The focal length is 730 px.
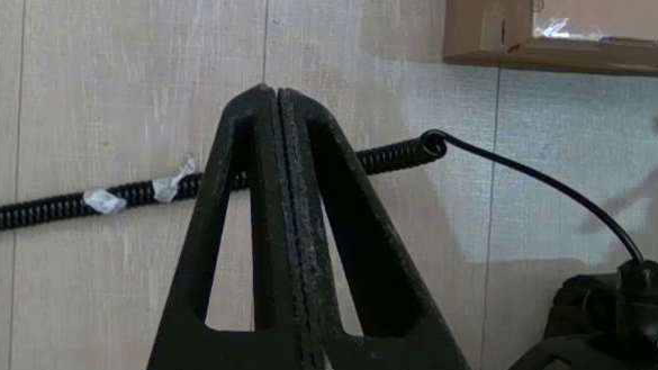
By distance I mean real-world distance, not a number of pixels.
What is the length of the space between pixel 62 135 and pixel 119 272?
0.131 meters

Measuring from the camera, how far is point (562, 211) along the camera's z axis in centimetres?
69.3

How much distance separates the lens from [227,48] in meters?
0.613

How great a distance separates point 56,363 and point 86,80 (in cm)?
25.5

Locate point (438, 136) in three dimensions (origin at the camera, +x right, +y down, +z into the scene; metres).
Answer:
(0.089, -0.041, 0.638)

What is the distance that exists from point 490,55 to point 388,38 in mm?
91

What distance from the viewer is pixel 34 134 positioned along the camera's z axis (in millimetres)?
594

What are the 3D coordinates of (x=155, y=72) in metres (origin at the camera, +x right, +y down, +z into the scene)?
(-0.148, -0.095, 0.604)

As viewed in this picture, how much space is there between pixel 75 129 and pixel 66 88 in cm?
3.6

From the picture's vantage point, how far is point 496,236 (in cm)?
68.5

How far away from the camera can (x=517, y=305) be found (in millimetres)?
697

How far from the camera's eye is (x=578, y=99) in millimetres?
680

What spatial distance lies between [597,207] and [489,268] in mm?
109

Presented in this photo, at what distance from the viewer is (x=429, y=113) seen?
656 millimetres

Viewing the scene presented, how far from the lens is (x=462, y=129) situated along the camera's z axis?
664 mm

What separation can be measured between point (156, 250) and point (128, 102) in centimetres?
13.2

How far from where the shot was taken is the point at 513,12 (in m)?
0.530

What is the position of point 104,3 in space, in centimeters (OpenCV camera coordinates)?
(-18.9, -15.2, 58.5)
